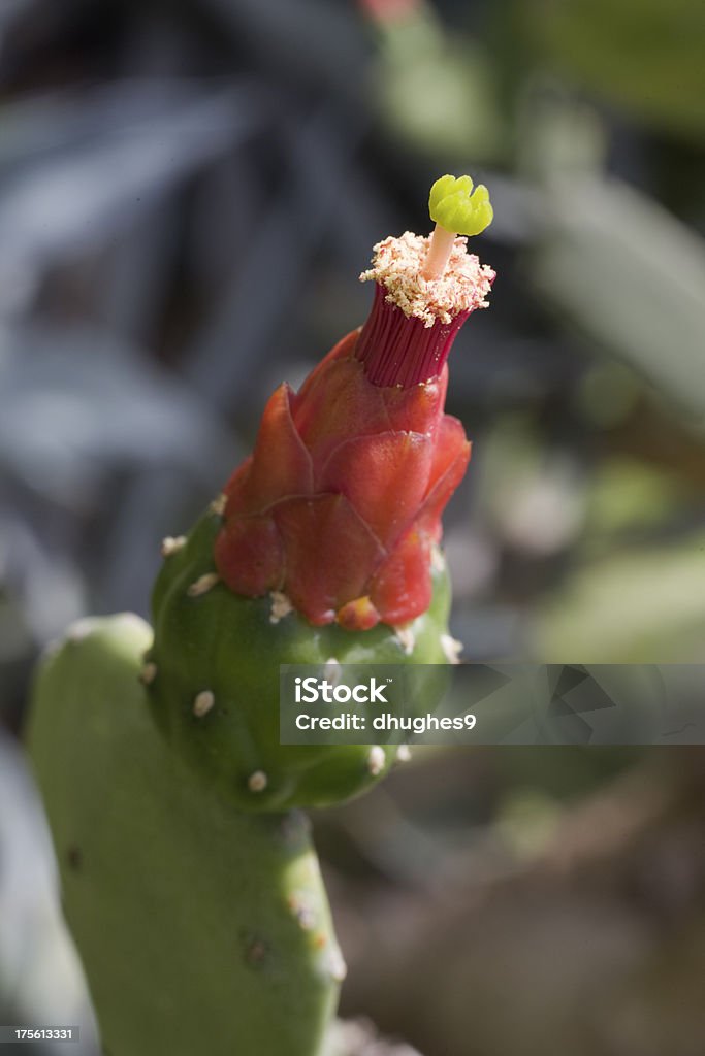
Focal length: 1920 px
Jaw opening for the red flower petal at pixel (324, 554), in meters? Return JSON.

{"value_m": 0.01}

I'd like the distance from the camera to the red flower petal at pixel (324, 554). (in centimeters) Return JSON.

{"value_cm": 18}

